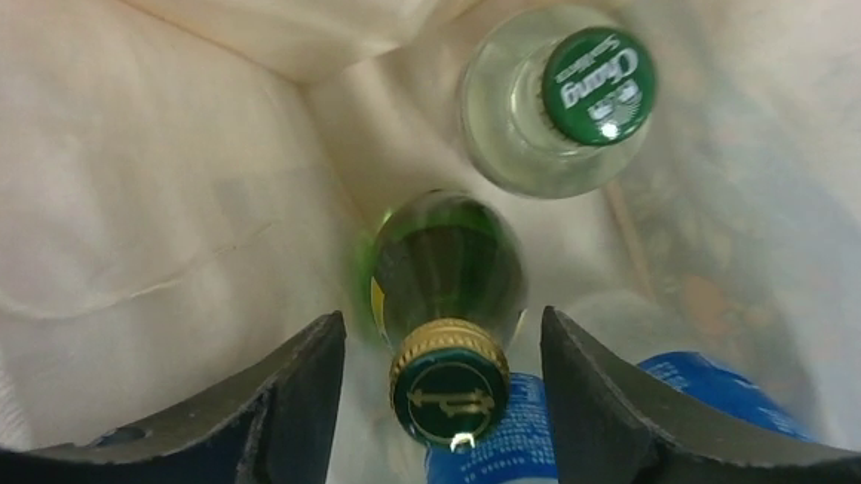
Taking error as where the robot ended minus where it should be, in image x increasing rightward: if it should be at the green bottle located at 446,285 but ended at the green cap located at 597,85, is the error positive or negative? -> positive
From the camera's angle, does the green bottle located at 446,285 head right if it's pushed at the green cap located at 597,85? -> yes
